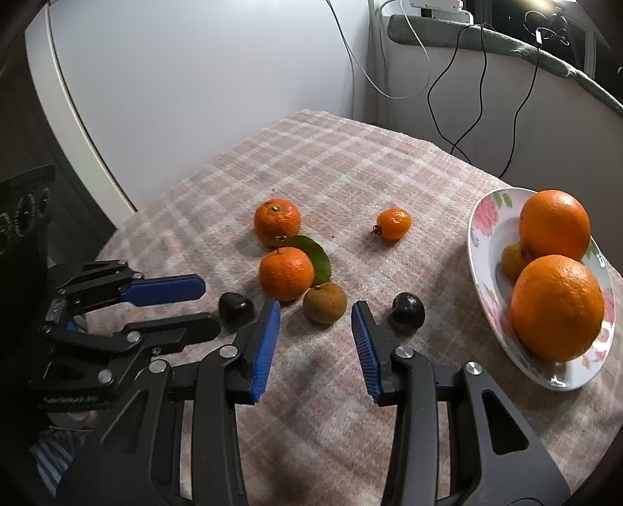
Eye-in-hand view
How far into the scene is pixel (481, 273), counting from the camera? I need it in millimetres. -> 124
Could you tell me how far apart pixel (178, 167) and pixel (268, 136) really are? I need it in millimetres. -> 150
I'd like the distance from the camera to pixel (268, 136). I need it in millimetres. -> 338
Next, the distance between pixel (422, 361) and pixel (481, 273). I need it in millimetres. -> 89
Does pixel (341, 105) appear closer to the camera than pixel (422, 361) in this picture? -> Nope
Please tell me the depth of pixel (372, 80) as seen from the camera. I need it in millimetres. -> 503
